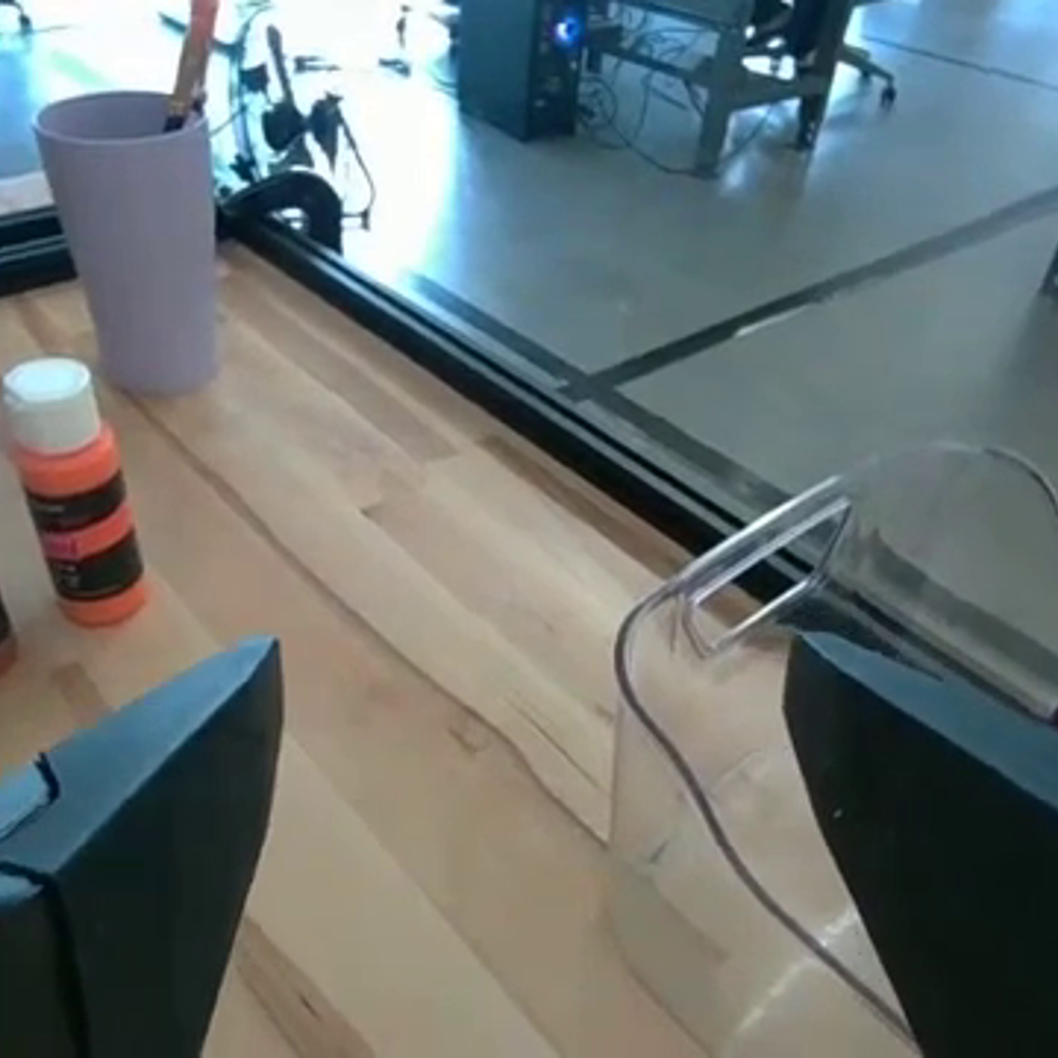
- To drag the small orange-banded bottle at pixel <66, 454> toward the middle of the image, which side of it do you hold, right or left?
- Right.
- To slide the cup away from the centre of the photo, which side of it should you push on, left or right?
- Right.
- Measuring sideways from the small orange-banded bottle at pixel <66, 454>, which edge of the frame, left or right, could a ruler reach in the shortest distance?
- Left.
